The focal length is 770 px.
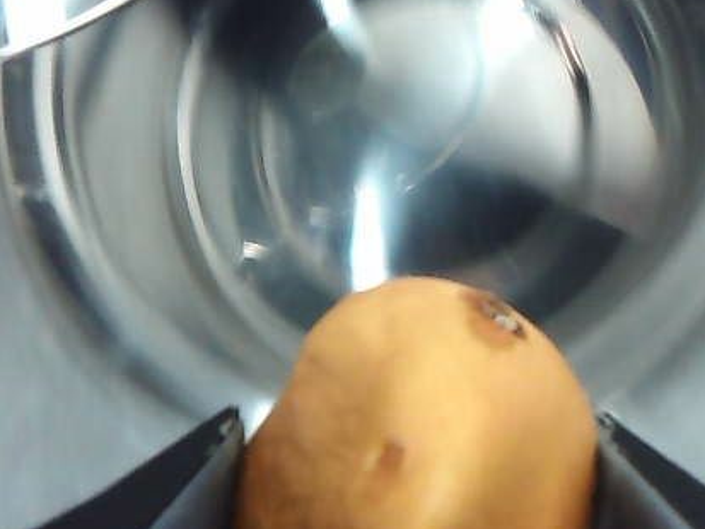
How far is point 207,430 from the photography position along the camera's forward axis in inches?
4.64

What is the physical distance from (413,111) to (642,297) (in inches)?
4.95

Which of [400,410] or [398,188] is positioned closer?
[400,410]

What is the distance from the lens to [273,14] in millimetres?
305

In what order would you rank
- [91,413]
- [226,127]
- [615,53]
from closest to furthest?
[615,53] → [226,127] → [91,413]

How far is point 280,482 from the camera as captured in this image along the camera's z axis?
4.03 inches

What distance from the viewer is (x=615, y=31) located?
0.276 m

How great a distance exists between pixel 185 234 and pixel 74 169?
0.161 ft

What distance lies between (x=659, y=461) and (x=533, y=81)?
213 millimetres

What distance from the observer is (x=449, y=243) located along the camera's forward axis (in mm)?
300

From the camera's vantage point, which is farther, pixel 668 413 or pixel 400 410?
pixel 668 413

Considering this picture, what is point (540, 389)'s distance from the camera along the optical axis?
0.104 meters

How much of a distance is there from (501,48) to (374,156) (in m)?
0.065

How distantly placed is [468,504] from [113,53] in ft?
0.705

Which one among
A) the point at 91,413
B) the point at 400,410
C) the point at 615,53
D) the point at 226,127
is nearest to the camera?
the point at 400,410

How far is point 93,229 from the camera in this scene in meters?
0.244

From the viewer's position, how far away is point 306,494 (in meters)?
0.098

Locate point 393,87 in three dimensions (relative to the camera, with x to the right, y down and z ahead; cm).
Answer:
(1.6, -7.1, 30.8)

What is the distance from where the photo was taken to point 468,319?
0.351 feet

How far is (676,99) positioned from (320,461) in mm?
218

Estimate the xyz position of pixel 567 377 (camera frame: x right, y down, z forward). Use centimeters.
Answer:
(3.2, 1.7, 11.4)

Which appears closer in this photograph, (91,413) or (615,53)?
(615,53)

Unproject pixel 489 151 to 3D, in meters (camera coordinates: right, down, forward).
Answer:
(0.053, -0.045, 0.298)
